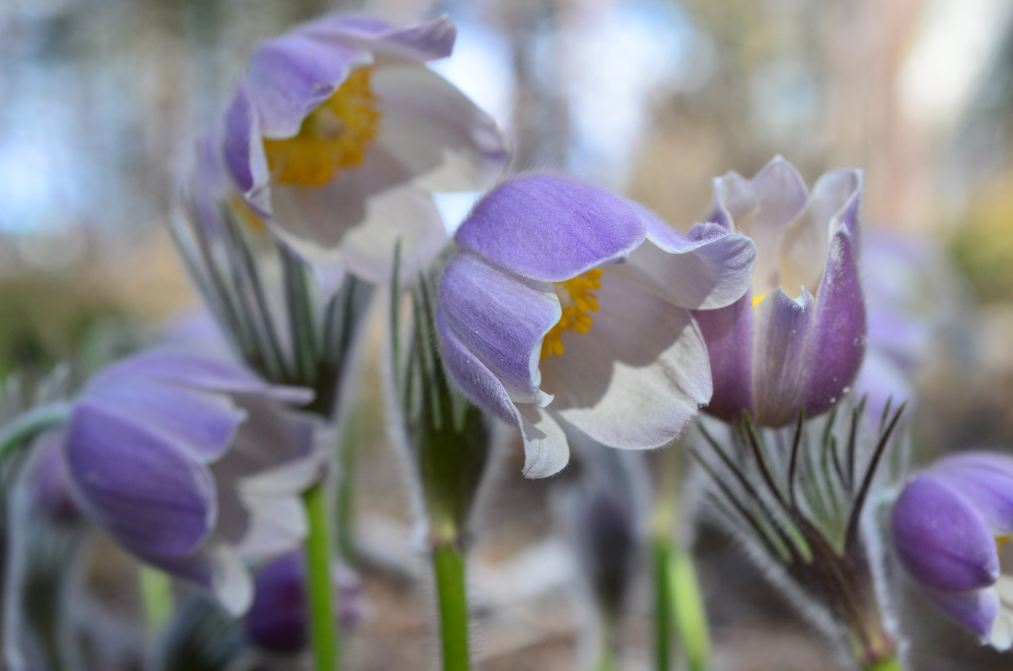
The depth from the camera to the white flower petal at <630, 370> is 0.190 metres.
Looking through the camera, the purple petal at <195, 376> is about 0.217 metres away.
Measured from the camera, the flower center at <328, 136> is 0.218 metres away.
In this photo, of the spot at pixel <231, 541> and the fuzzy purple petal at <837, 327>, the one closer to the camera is the fuzzy purple petal at <837, 327>.
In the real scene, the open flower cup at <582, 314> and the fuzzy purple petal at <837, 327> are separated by 0.037 metres, point to point.
